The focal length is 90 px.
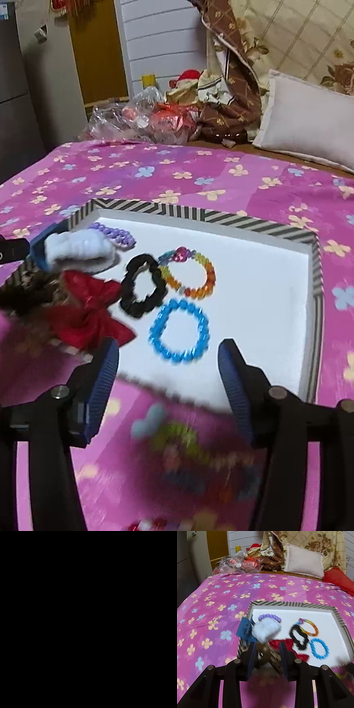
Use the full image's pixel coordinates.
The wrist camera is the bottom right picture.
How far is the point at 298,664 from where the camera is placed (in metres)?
0.07

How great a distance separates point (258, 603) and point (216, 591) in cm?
30.5

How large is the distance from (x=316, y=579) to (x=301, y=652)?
2.439ft

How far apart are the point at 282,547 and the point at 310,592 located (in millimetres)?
645

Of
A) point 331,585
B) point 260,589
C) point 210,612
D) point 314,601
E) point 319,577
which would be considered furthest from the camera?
point 319,577

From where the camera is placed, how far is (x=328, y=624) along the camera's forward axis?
26.8 centimetres

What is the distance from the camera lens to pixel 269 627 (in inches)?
8.33

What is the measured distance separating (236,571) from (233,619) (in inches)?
23.01

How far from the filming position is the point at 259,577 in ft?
1.82

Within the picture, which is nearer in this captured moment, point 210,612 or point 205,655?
point 205,655

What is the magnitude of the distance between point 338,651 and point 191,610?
64.0 cm

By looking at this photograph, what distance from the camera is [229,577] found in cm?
58.6

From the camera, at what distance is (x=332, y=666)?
0.17 m

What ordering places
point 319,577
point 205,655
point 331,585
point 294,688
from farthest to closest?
point 319,577
point 331,585
point 205,655
point 294,688

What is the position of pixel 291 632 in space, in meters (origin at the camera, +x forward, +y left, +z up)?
(0.245, -0.074, -0.036)

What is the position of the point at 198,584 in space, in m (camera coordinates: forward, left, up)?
(1.199, 1.195, 0.629)

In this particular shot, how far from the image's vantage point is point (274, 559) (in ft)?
2.25

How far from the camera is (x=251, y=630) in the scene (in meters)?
0.21

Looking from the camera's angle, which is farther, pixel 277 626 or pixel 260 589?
pixel 260 589

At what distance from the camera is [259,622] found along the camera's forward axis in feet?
0.71

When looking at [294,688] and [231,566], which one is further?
[231,566]

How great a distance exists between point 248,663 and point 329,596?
0.54m

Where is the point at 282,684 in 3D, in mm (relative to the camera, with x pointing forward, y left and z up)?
(160, -36, -145)
